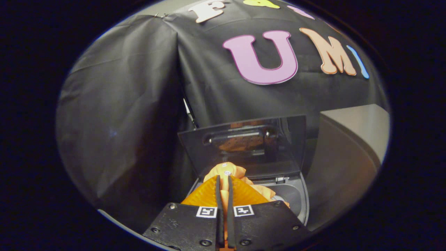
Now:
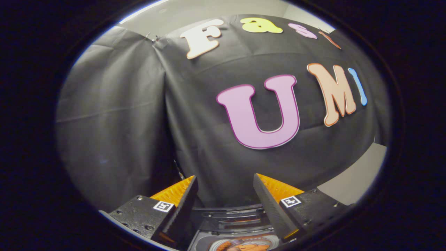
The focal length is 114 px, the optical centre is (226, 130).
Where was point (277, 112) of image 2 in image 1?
[276, 55]
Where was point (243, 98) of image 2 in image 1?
[245, 44]
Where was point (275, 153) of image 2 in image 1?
[277, 91]
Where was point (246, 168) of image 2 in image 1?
[250, 105]
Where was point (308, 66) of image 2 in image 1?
[300, 28]
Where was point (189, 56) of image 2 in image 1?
[197, 21]
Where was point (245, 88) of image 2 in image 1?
[247, 37]
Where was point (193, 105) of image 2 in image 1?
[202, 52]
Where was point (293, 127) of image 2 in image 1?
[292, 68]
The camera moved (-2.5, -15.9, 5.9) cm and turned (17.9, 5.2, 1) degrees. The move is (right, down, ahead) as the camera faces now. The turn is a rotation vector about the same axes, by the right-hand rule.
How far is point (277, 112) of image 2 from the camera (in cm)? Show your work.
Same point in image 1: (276, 55)
Lens distortion: too large to triangulate
Estimated depth ≈ 39.5 cm
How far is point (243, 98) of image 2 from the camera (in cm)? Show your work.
Same point in image 1: (245, 44)
Lens distortion: too large to triangulate
Estimated depth ≈ 40.9 cm
